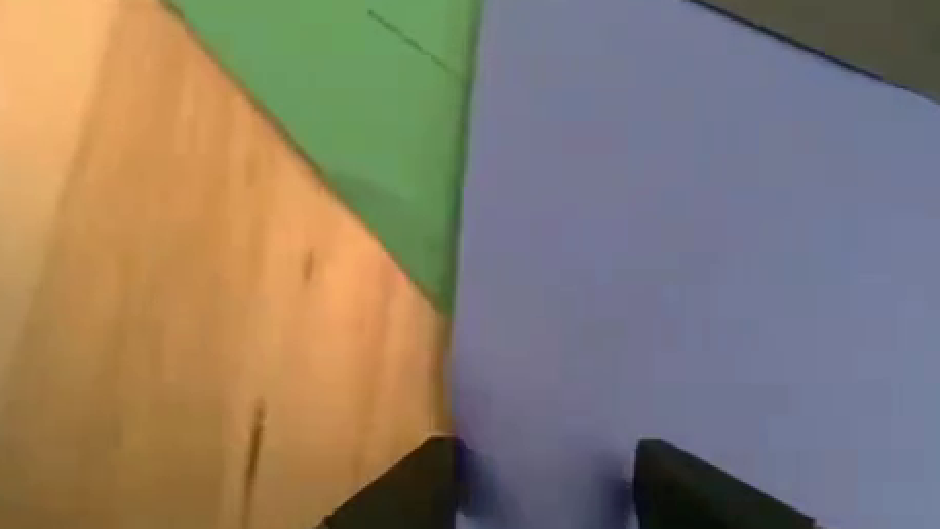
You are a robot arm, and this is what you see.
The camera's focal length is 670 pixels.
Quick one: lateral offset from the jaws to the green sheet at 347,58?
It's 1.4 inches left.
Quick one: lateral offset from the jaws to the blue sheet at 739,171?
It's 1.5 inches right.
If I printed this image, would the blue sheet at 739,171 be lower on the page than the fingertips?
No.
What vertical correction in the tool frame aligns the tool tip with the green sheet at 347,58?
Approximately 2.5 inches up.
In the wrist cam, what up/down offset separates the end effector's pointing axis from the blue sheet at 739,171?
Roughly 1.8 inches up.
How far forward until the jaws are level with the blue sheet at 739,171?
About 1.6 inches.
